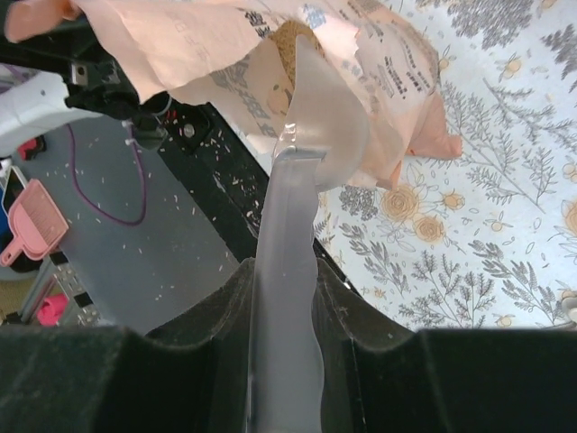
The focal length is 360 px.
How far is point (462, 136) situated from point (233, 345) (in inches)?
13.67

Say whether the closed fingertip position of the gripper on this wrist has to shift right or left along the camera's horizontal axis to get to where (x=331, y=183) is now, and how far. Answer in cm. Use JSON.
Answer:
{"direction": "right", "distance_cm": 2.3}

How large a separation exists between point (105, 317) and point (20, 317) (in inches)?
12.94

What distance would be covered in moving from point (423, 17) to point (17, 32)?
13.33 inches

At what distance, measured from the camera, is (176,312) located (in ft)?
1.995

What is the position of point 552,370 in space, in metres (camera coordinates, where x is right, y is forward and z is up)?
(0.024, 0.031, -0.013)

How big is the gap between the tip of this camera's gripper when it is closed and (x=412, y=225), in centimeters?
27.7

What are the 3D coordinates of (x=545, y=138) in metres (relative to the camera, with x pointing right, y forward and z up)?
(0.234, 0.318, 0.075)

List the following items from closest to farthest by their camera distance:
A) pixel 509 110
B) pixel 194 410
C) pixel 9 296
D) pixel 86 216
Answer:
1. pixel 194 410
2. pixel 509 110
3. pixel 86 216
4. pixel 9 296

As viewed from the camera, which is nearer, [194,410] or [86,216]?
[194,410]

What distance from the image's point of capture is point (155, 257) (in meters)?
0.610

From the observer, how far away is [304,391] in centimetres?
11.2

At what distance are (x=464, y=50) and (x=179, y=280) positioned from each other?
506mm

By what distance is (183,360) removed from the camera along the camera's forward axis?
4.4cm

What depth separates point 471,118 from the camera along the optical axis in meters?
0.344

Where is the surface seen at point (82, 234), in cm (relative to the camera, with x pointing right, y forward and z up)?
(-41.6, 70.8, -2.7)

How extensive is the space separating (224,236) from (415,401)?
1.632 feet

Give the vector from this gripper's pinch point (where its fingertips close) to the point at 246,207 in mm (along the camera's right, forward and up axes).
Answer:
(-58, 348, 37)

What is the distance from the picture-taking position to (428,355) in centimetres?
3.4

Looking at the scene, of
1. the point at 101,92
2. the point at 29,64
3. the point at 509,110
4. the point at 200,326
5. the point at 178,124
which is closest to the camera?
the point at 200,326

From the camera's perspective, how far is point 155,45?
0.177 meters

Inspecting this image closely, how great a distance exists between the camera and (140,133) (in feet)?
1.872

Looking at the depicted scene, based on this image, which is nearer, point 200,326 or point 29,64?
point 200,326

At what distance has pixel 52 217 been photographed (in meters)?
0.735

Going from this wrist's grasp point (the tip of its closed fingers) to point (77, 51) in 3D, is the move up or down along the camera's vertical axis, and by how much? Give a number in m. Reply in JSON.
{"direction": "up", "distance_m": 0.141}

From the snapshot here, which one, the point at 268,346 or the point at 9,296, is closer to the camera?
the point at 268,346

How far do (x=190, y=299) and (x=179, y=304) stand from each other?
2.9 centimetres
